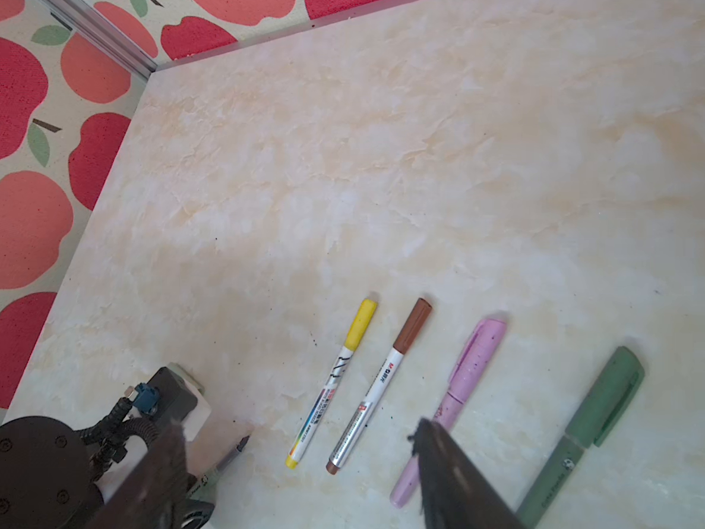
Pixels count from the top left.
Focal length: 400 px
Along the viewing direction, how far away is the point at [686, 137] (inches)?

The camera sees the point at [686, 137] at a depth of 11.1 inches.

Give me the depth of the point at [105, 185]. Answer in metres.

The point at [105, 185] has a depth from the camera of 0.641 metres.

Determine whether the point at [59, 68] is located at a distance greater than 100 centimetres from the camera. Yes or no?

no

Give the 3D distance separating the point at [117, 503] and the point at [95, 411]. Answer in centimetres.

The point at [95, 411] lies at a distance from the point at [117, 503] of about 51.6 centimetres.

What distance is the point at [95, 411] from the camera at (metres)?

The z-distance from the camera to the point at [95, 411] is 0.480 metres.

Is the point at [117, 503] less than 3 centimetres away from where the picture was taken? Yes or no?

no

